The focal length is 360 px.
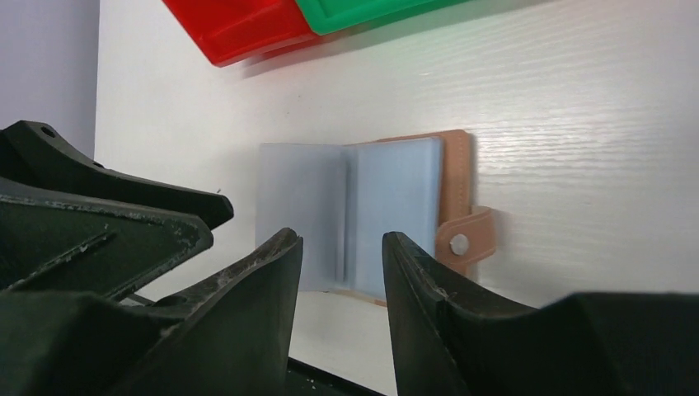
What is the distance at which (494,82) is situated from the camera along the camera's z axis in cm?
19.1

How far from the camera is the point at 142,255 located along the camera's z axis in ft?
0.476

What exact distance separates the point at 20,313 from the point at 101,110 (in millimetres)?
646

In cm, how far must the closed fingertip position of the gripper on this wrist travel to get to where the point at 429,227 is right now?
7.1

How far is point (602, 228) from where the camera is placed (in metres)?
0.160

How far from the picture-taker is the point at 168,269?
5.83 inches

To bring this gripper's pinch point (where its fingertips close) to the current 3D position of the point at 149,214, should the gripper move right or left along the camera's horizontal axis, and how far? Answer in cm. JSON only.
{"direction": "left", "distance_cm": 7.9}

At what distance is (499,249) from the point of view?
0.612 feet

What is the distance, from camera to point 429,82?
214 mm

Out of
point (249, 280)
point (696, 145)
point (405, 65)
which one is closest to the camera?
point (249, 280)

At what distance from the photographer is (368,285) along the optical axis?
0.228m

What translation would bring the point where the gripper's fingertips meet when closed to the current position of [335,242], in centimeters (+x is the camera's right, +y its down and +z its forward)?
(-0.5, 1.3, 9.4)

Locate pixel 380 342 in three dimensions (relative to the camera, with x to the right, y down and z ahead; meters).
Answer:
(0.022, 0.095, 0.231)

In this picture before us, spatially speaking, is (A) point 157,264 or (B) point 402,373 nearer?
(B) point 402,373

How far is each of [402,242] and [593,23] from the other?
14.2 centimetres

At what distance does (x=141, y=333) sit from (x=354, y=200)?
0.199m

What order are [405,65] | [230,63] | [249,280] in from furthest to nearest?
[230,63], [405,65], [249,280]

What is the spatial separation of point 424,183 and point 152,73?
40.7 centimetres

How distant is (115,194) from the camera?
0.195m

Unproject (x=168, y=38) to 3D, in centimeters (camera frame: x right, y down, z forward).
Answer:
(-21.4, -19.0, 42.3)

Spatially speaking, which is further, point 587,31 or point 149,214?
point 587,31

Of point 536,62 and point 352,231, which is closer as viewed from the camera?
point 536,62

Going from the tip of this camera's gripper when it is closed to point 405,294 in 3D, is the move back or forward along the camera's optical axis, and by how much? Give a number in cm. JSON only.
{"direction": "back", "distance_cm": 5.2}

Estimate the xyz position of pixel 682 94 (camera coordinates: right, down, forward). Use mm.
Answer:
(138, -42, 145)

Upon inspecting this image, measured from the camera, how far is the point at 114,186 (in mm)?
194

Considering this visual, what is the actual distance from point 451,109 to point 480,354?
0.176m

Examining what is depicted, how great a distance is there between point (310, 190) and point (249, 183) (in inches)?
3.95
